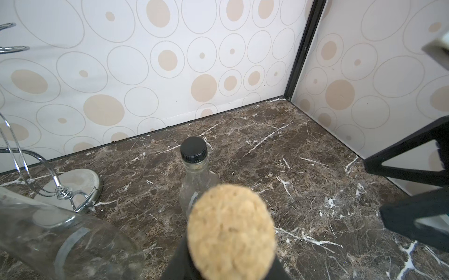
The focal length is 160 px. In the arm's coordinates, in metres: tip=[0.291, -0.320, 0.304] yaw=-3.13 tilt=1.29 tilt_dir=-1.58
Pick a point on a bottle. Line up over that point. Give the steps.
Bottle: at (201, 179)
Where the gripper would land: (222, 227)
Gap right in the picture ≈ -0.022 m
Gap up in the picture ≈ 0.074 m
Picture right, in the arm's axes = (cos(yaw), sin(yaw)) = (cos(-3.13), sin(-3.13)) = (-1.000, -0.012)
Picture up, in the arm's axes = (-sin(yaw), cos(yaw)) = (0.012, -1.000)
Move = gap right × picture right + gap up × picture up = -0.022 × (-1.000, -0.012) + 0.074 × (0.012, -1.000) = (0.023, -0.074) m
New position = tip + move = (0.291, -0.320) + (0.023, -0.074) = (0.314, -0.394) m
Length of the move = √(0.023² + (-0.074)²) = 0.077 m
Already lined up (within 0.02 m)? 0.077 ≥ 0.02, so no
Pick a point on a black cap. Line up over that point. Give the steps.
Black cap: at (194, 149)
Where the gripper would land: (222, 227)
Gap right in the picture ≈ -0.028 m
Gap up in the picture ≈ 0.079 m
Picture right, in the arm's axes = (cos(yaw), sin(yaw)) = (cos(-3.13), sin(-3.13)) = (-1.000, -0.012)
Picture up, in the arm's axes = (-sin(yaw), cos(yaw)) = (0.012, -1.000)
Move = gap right × picture right + gap up × picture up = -0.028 × (-1.000, -0.012) + 0.079 × (0.012, -1.000) = (0.029, -0.079) m
New position = tip + move = (0.291, -0.320) + (0.029, -0.079) = (0.320, -0.399) m
Length of the move = √(0.029² + (-0.079)²) = 0.084 m
Already lined up (within 0.02 m)? 0.084 ≥ 0.02, so no
